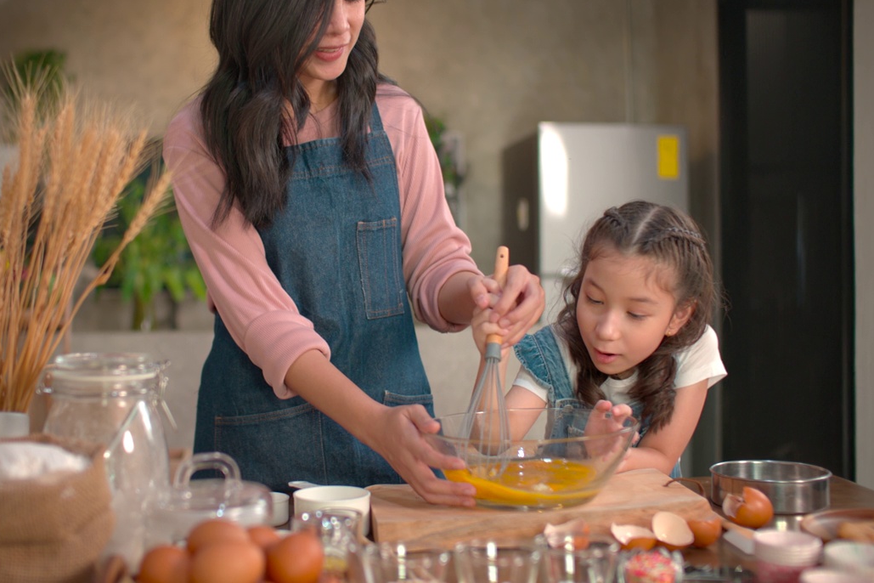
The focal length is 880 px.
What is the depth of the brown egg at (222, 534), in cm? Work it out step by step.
Endpoints: (186, 545), (246, 531)
Physical span ≈ 4.8 cm
Span in pixels = sqrt((246 - 186)^2 + (545 - 531)^2) = 62 px
Depth = focal length * physical span / span in pixels = 880 * 4.8 / 62 = 68.1 cm
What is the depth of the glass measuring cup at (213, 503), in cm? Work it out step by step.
Endpoints: (144, 520), (270, 492)
Physical span ≈ 10.9 cm
Span in pixels = sqrt((270 - 144)^2 + (520 - 492)^2) = 129 px
Depth = focal length * physical span / span in pixels = 880 * 10.9 / 129 = 74.4 cm
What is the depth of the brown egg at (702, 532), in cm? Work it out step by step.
Endpoints: (688, 526), (722, 526)
Physical span ≈ 3.5 cm
Span in pixels = 722 - 688 = 34 px
Depth = focal length * physical span / span in pixels = 880 * 3.5 / 34 = 90.6 cm
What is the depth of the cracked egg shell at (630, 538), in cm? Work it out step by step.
Endpoints: (612, 535), (656, 538)
Physical span ≈ 4.5 cm
Span in pixels = sqrt((656 - 612)^2 + (538 - 535)^2) = 44 px
Depth = focal length * physical span / span in pixels = 880 * 4.5 / 44 = 90.0 cm
